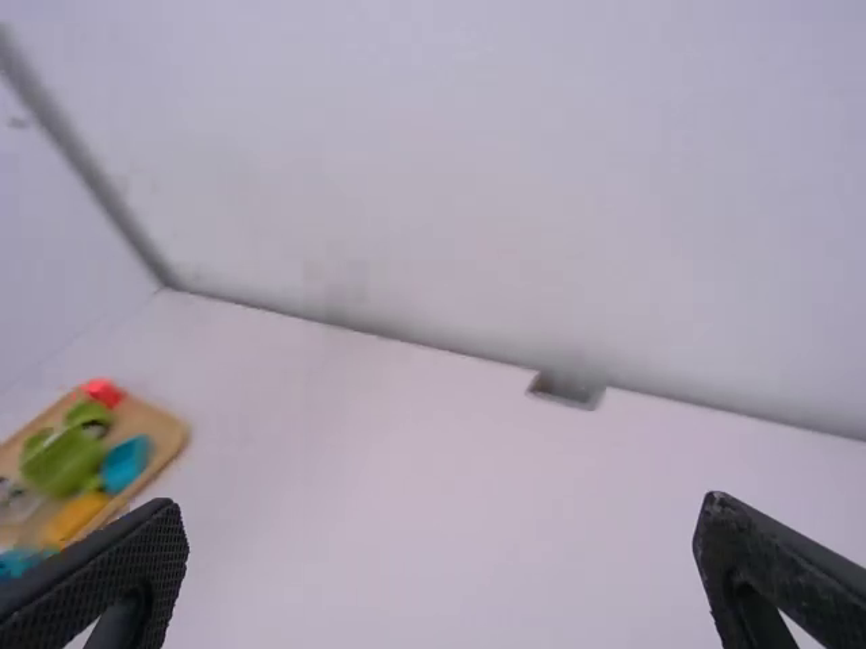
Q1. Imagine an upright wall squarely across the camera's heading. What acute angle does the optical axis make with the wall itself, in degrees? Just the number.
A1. 54

